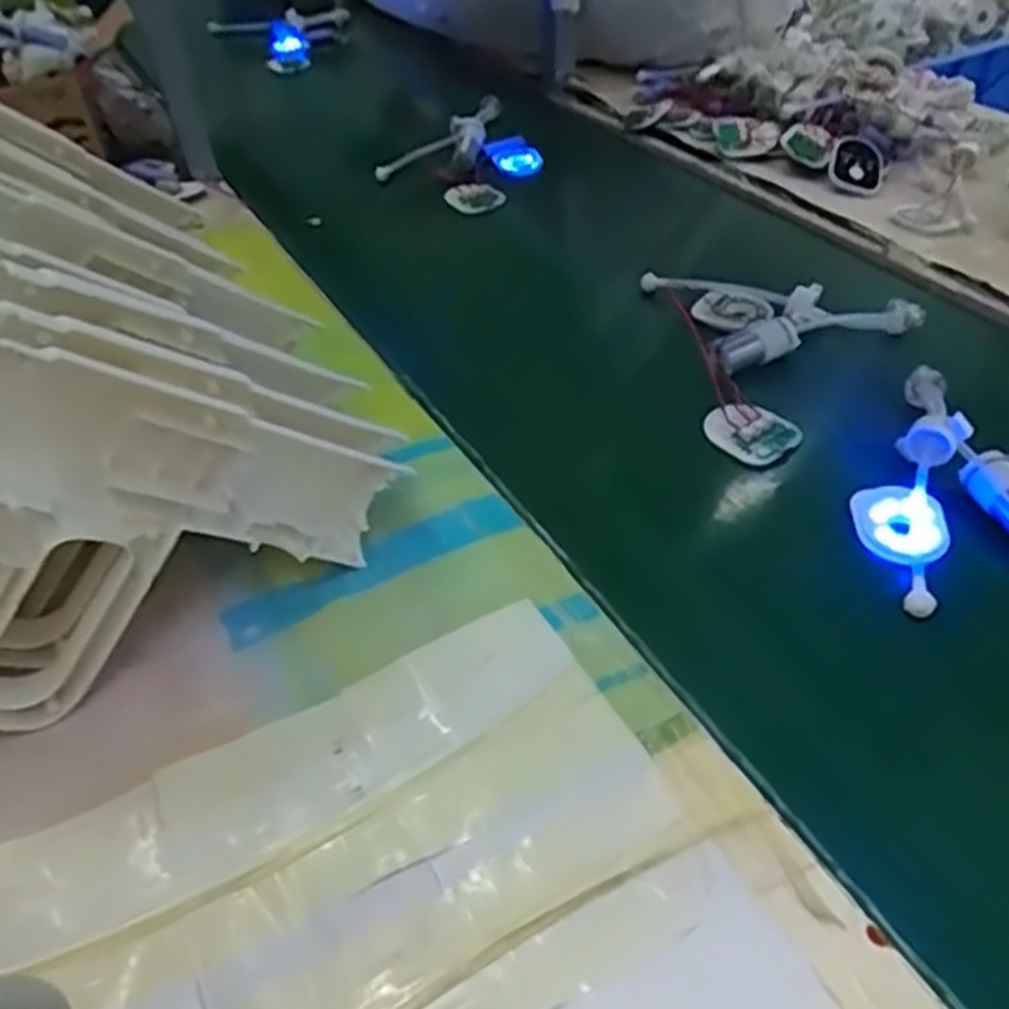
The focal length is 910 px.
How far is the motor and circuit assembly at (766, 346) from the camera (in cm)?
64.2
